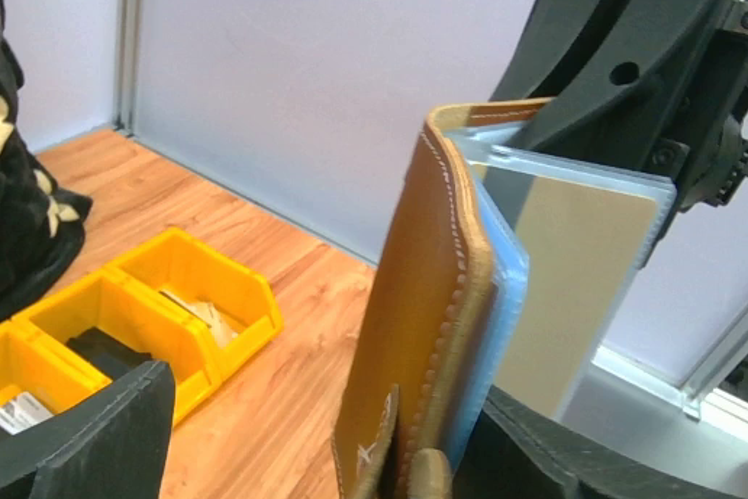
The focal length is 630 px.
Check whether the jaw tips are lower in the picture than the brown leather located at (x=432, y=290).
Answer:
Yes.
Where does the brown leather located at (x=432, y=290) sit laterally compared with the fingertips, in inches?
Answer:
Right 0.9 in.
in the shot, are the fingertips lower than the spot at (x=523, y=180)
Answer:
Yes.
